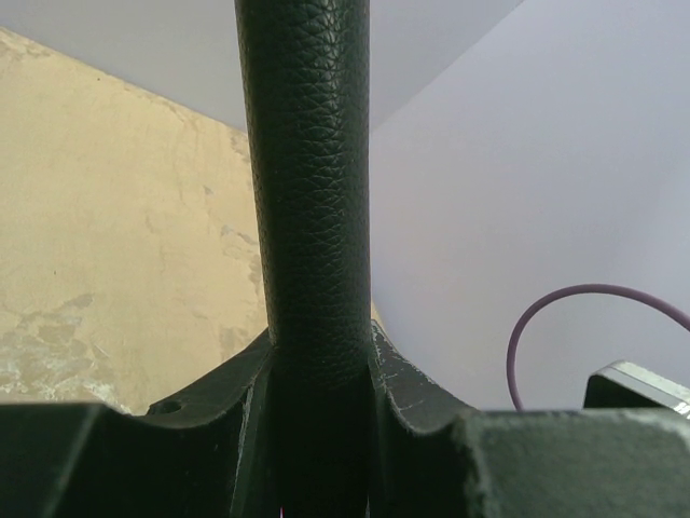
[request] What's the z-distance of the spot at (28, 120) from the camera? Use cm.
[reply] 46.2 cm
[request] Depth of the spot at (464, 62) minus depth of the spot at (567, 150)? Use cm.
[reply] 13.1 cm
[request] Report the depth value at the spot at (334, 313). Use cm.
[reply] 9.4 cm
